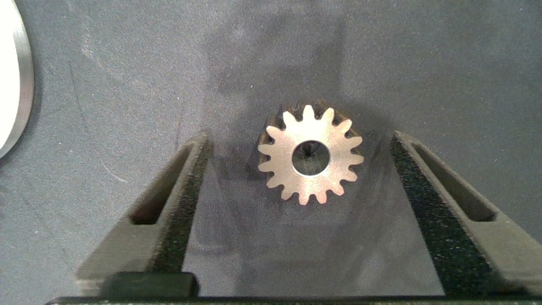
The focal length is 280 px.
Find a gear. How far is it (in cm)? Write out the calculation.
Position in the image: (313, 135)
Opposite edges: (269, 173), (355, 132)
Size in pixels = √((355 - 269)² + (173 - 132)²) = 95 px
Real size ≈ 3.8 cm
Distance = focal length × real size / size in pixels = 280 × 3.8 / 95 = 11.2 cm
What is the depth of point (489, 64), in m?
0.121
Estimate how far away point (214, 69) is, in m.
0.121
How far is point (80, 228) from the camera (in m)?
0.150
